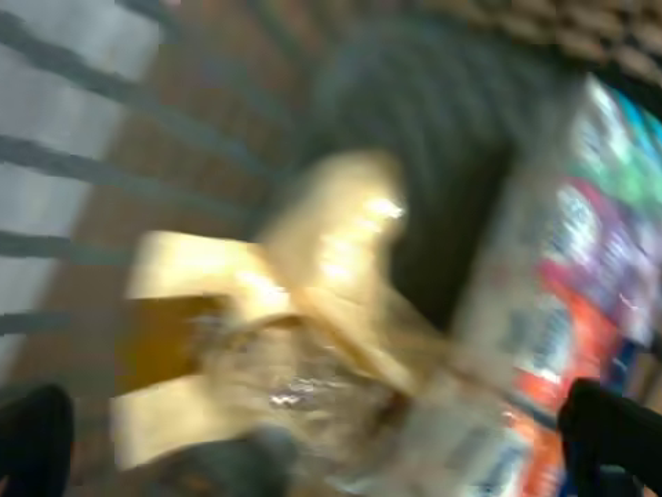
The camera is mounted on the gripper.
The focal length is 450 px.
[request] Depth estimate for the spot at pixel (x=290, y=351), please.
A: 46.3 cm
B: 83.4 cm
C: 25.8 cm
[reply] C
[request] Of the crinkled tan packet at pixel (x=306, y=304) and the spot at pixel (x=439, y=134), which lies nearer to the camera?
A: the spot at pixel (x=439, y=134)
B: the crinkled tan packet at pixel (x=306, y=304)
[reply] B
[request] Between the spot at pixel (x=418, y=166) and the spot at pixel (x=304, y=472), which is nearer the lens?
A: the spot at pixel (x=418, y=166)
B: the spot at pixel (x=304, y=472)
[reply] B
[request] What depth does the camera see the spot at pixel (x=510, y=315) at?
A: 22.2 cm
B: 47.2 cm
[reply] A
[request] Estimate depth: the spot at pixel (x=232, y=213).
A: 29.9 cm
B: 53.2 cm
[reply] A
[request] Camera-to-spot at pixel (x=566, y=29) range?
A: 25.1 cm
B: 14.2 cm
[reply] A
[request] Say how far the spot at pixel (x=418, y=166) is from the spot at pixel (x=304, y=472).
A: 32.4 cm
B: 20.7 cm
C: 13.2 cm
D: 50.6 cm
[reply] B
